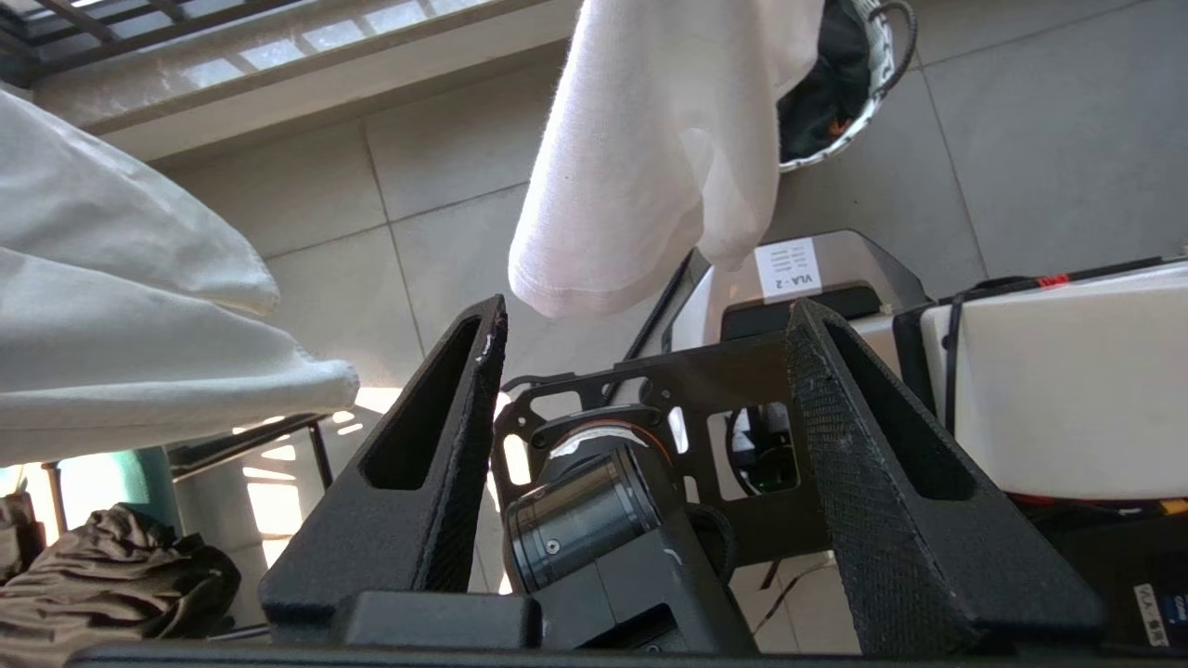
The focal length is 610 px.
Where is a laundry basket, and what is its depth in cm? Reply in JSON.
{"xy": [888, 70], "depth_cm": 94.5}
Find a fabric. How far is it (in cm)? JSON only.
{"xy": [125, 585], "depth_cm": 69.4}
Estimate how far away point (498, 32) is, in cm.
121.4
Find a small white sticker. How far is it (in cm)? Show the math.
Position in the image: (790, 275)
Edge pixels: (759, 275), (817, 263)
Apparent size = sqrt((817 - 759)^2 + (275 - 263)^2) = 59 px
Actual size: about 10.6 cm
Depth = focal length * actual size / apparent size = 610 * 10.6 / 59 = 109.6 cm
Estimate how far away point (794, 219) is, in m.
1.288
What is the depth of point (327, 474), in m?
1.159
